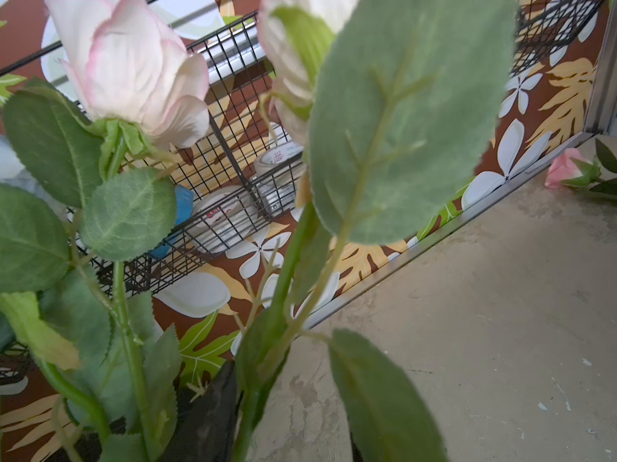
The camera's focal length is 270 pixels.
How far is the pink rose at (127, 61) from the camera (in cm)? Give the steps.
True size ≈ 5.2 cm
Edge pixels: (84, 105), (165, 24)
Apparent size = √((165 - 84)² + (105 - 24)²) = 115 px
Distance = focal length · true size / apparent size = 270 · 5.2 / 115 = 12.2 cm
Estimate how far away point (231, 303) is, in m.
0.430
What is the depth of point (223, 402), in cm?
7.4
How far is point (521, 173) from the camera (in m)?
0.546
